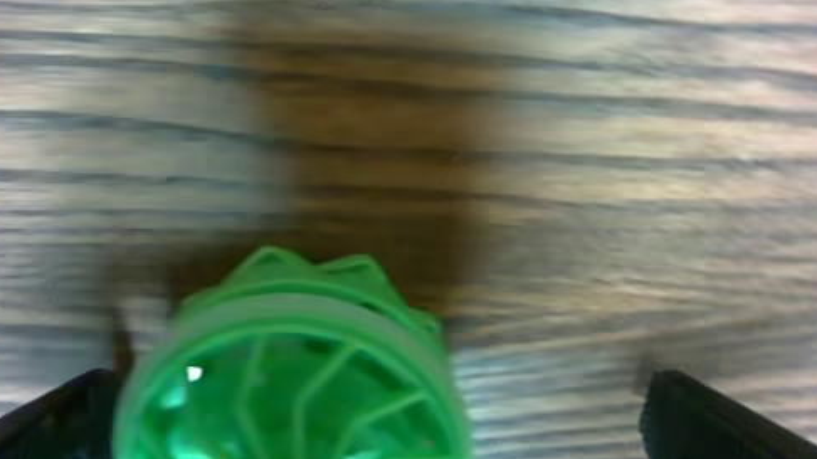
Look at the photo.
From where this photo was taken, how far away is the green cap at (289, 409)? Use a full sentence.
Looking through the camera, the green cap at (289, 409) is about 7.4 centimeters away.

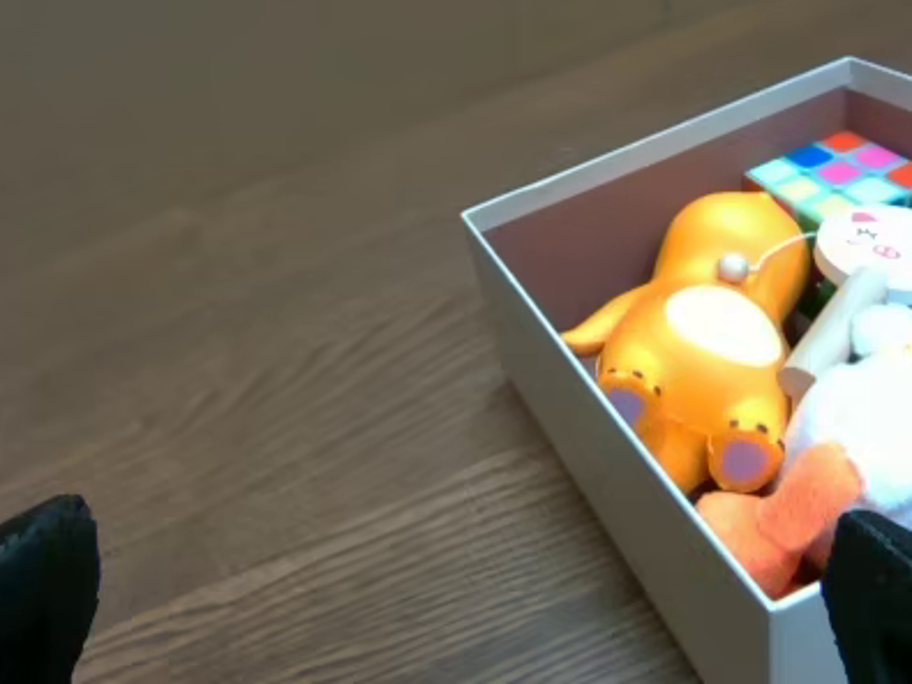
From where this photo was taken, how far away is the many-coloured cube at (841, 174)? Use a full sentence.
Looking through the camera, the many-coloured cube at (841, 174) is about 31.8 centimeters away.

